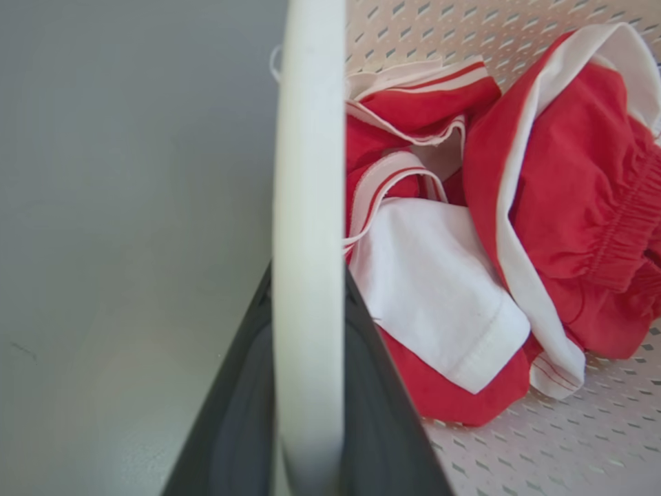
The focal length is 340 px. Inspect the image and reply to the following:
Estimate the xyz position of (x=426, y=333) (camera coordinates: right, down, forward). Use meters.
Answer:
(0.050, 0.045, 0.182)

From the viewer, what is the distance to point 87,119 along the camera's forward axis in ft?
0.63

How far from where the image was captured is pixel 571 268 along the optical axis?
16.0cm

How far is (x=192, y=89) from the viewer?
21.0cm

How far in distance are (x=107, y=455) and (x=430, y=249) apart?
0.24 meters

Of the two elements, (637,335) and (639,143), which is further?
(637,335)

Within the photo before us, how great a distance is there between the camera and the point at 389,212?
174mm

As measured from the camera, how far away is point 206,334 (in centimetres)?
21.5

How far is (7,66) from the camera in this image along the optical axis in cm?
17.5

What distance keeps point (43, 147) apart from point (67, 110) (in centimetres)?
2.8

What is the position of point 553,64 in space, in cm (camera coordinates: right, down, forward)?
(9.6, -7.9, 14.8)

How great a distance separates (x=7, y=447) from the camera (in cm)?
18.3

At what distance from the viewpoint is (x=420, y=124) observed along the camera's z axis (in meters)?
0.18

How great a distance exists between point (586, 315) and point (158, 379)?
254 millimetres

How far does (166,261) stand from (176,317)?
0.123 feet

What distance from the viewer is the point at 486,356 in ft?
0.58

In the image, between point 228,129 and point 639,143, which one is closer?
point 639,143

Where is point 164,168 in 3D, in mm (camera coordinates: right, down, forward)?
(-109, -52, 208)

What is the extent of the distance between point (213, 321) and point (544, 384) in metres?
0.20

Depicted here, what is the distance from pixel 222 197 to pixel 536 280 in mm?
183
